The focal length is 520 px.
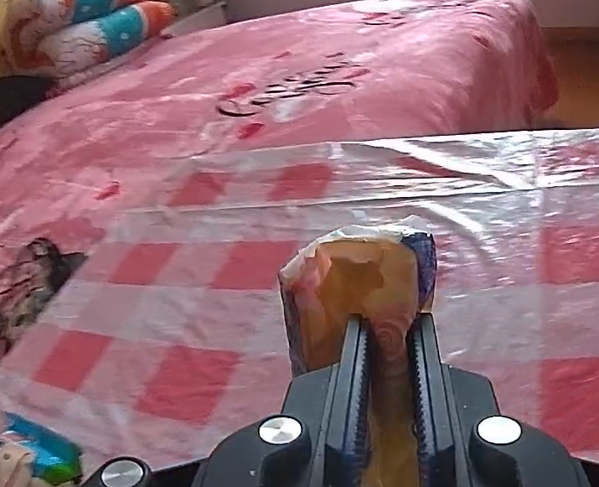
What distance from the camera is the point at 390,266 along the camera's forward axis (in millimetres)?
117

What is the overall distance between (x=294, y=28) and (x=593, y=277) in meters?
1.481

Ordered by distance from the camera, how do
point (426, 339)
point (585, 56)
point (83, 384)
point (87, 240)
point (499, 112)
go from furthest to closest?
point (585, 56), point (499, 112), point (87, 240), point (83, 384), point (426, 339)

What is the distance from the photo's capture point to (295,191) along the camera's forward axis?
451mm

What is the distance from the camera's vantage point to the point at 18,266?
75.6 cm

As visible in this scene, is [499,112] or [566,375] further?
[499,112]

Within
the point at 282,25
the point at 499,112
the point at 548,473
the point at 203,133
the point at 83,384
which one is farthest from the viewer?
the point at 282,25

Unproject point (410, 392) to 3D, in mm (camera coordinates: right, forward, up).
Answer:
(23, 109, -33)

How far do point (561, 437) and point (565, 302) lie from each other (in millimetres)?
88

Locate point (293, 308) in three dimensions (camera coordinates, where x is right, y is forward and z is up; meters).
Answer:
(-0.002, 0.129, -0.016)

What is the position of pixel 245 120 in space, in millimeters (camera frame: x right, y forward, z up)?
(-101, 907, 217)

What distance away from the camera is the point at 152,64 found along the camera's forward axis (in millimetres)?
1734

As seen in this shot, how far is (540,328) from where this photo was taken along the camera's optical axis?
9.88 inches

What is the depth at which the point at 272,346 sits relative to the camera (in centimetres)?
30.7

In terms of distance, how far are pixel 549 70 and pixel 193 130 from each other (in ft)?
3.976

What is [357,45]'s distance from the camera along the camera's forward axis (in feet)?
3.710

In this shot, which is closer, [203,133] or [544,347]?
[544,347]

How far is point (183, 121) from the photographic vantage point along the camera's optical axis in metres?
1.024

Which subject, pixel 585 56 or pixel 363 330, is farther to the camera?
pixel 585 56

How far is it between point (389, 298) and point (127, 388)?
25.1cm

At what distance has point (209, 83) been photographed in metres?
1.224

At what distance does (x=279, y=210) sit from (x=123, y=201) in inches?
18.24

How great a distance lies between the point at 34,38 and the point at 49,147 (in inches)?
37.79
